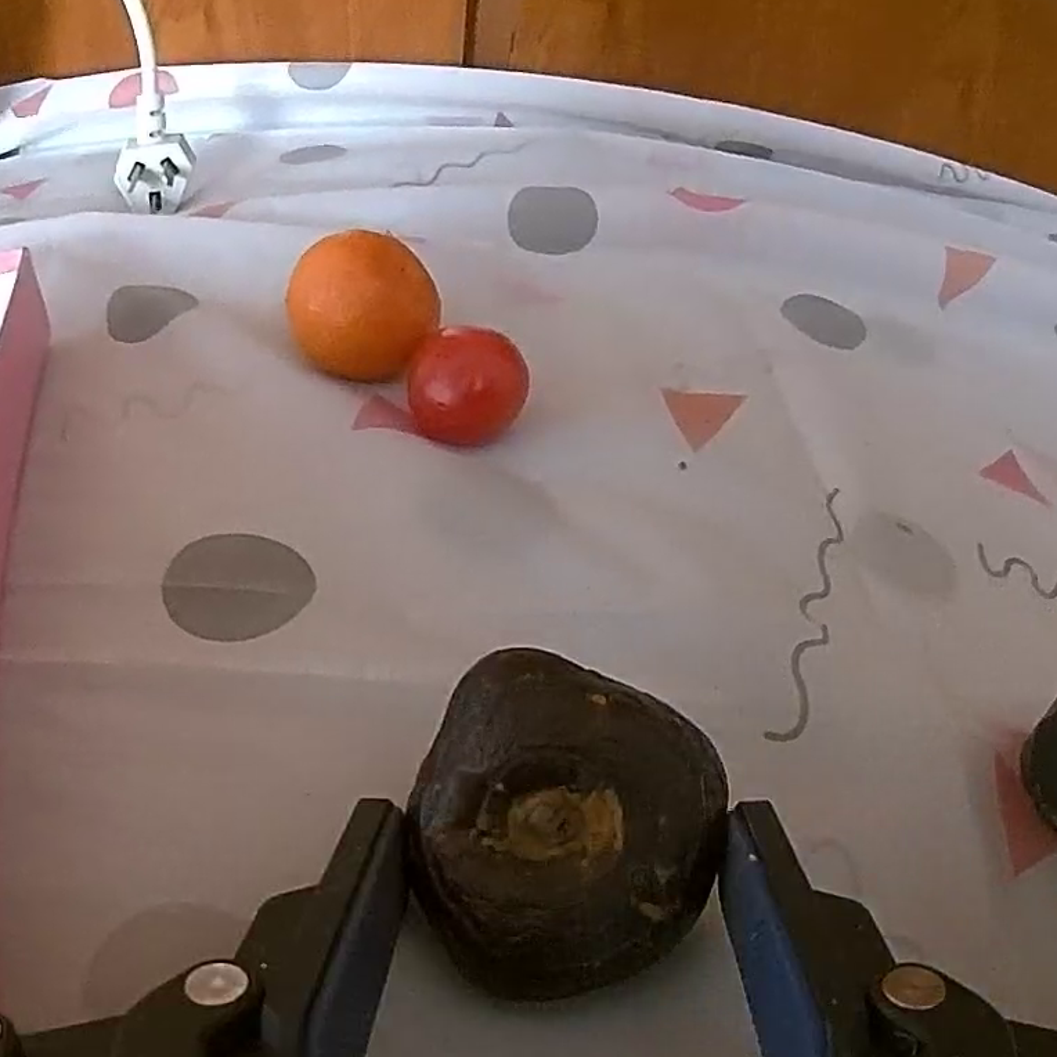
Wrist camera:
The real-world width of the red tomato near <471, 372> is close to 2.8 centimeters.
